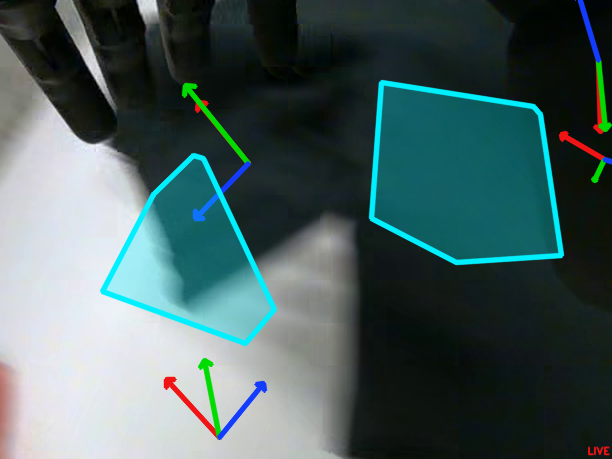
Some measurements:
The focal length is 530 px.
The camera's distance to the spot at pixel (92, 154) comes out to 51.5 cm.
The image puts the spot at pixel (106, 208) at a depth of 44.6 cm.
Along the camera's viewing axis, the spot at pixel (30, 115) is 66.7 cm out.
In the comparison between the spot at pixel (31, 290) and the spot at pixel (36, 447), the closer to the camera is the spot at pixel (36, 447).
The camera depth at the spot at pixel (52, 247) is 45.9 cm.
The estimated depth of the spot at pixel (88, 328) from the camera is 37.3 cm.
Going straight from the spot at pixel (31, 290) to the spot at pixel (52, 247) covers 4.2 cm.
